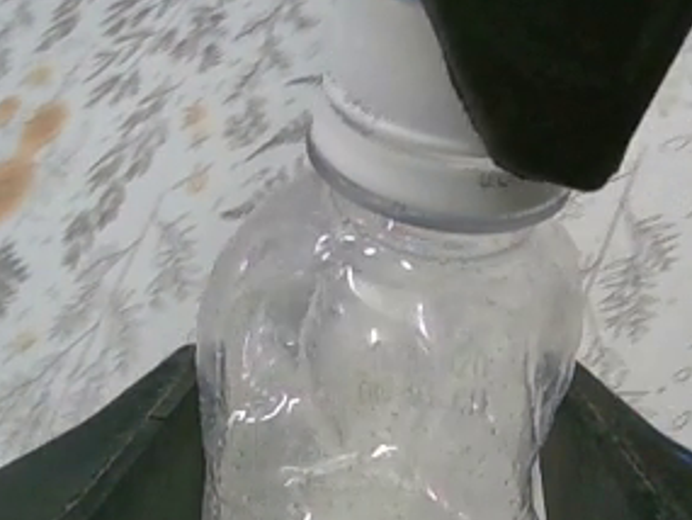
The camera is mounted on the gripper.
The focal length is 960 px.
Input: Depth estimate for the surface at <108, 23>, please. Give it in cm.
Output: 53.6 cm
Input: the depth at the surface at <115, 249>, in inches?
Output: 17.6 in
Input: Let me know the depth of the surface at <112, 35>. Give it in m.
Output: 0.527 m
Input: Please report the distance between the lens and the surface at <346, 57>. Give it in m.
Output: 0.106 m
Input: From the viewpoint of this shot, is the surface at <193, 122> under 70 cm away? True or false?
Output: true
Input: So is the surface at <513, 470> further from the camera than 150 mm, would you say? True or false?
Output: false
